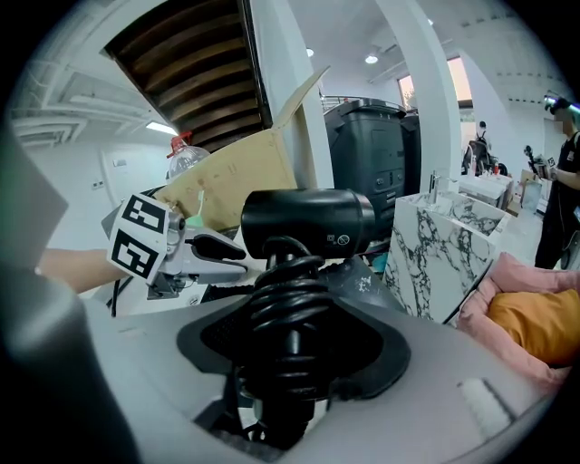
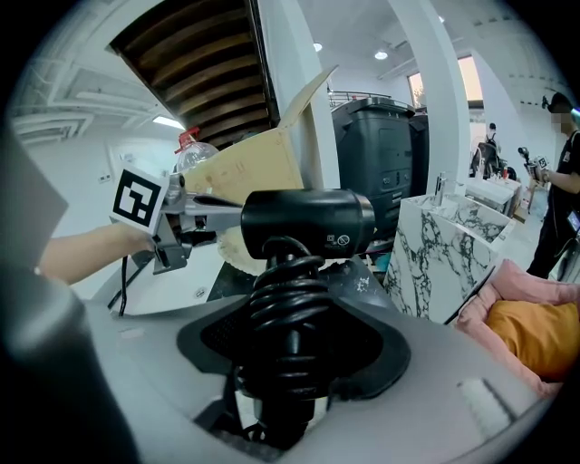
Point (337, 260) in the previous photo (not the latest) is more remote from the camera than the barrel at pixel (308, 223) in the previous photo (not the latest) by 10.1cm.
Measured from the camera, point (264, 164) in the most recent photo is 40.7cm away.
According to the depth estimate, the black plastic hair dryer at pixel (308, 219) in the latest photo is 11.6cm from the camera.
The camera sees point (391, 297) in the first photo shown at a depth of 14.2cm.
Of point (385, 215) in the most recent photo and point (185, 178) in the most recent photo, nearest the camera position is point (185, 178) in the most recent photo.
